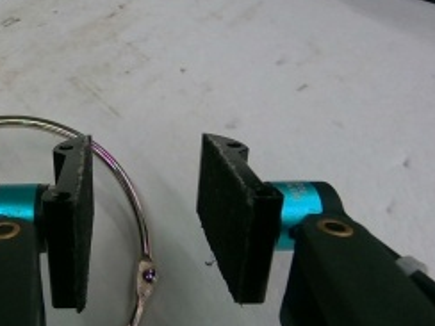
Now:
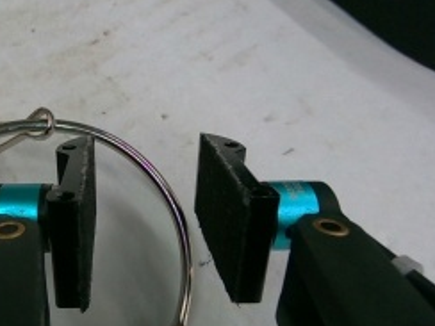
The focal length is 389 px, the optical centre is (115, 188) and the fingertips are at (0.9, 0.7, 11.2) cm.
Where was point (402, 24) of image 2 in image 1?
out of view
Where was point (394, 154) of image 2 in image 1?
[404, 79]
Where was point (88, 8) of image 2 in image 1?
out of view
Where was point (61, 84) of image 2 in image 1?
[86, 53]
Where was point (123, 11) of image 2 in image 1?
out of view
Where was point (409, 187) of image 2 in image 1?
[421, 107]
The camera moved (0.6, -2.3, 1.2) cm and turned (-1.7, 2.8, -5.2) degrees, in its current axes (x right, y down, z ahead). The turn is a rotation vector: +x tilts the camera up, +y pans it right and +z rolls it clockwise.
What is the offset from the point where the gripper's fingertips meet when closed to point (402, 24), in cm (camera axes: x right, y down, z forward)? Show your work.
Match in image 1: out of view, so can't triangulate
Estimated depth ≈ 15.2 cm
Right of the camera = (x − centre x) × depth / focal length = (402 − 115) × 15.2 / 389 = 11.2 cm
Down from the camera = (y − centre y) × depth / focal length = (24 − 188) × 15.2 / 389 = -6.4 cm
From the fingertips = (right, down, depth) − fingertips = (11.2, -6.4, 15.2) − (0.9, 0.7, 11.2) = (10.3, -7.1, 4.0) cm
If I closed now, would that point be between the fingertips? no
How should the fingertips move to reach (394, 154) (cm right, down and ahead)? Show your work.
Match in image 1: (404, 79)
Lens distortion: small
Corrected for the turn = (404, 79) rotated by (1.7, -2.8, 5.2) degrees = (386, 96)
Disparity in y = 96 − 154 = -58 px
Pixels from centre = 96 − 188 = -92 px
Depth = (focal length × move down − pixels from centre × move ahead) / disparity = (389 × (-2.3) − (-92) × 1.2) / (-58) = (-894.7 − (-110.4)) / (-58) = -784.3 / (-58) = 13.5 cm
Right of the camera = (x − centre x) × depth / focal length = (394 − 115) × 13.5 / 389 = 9.7 cm
Down from the camera = (y − centre y) × depth / focal length = (154 − 188) × 13.5 / 389 = -1.2 cm
From the fingertips = (right, down, depth) − fingertips = (9.7, -1.2, 13.5) − (0.9, 0.7, 11.2) = (8.8, -1.9, 2.3) cm
If I closed now, would that point be between the fingertips? no
